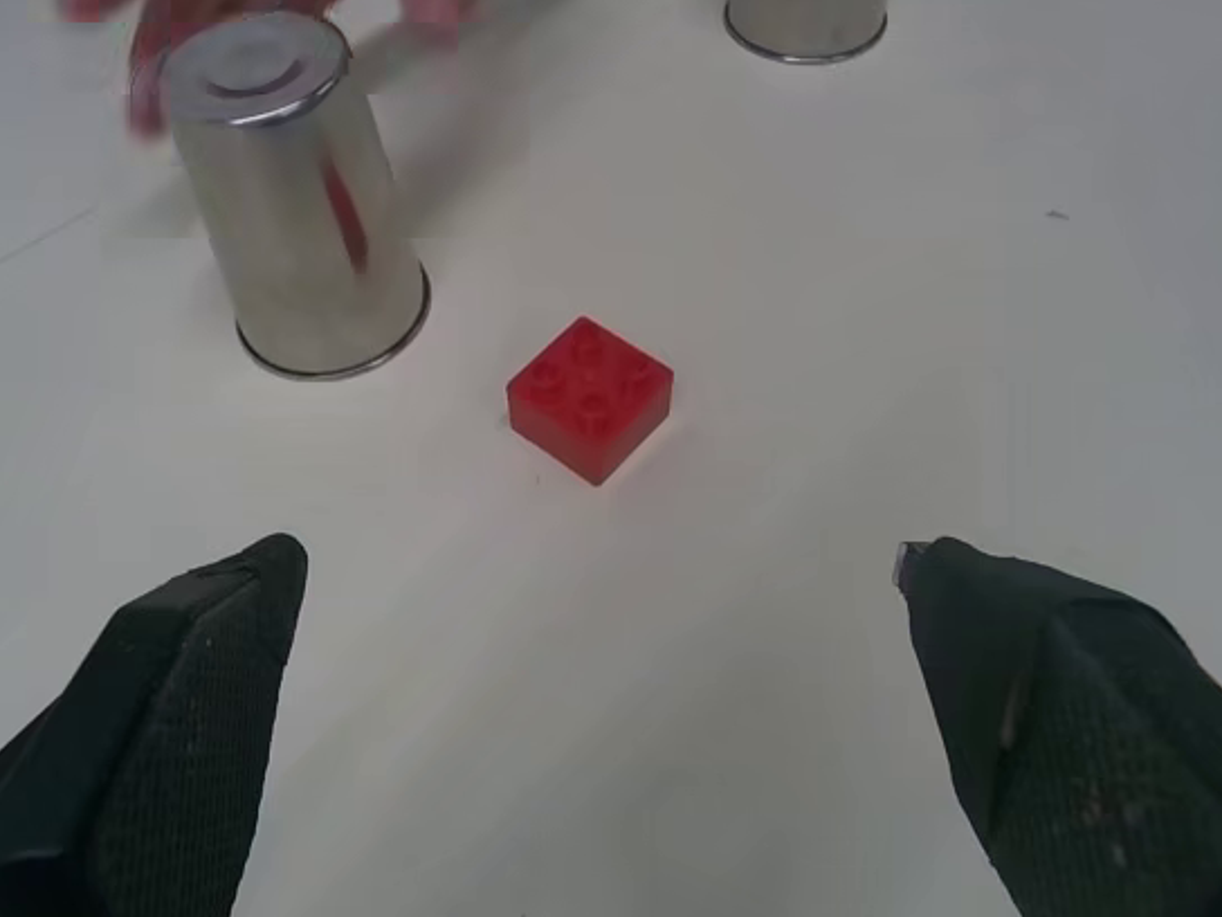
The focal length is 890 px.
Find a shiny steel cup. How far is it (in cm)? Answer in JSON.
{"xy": [272, 129], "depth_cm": 20.8}
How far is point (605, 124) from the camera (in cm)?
30.8
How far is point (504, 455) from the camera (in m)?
0.242
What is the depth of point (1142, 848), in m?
0.062
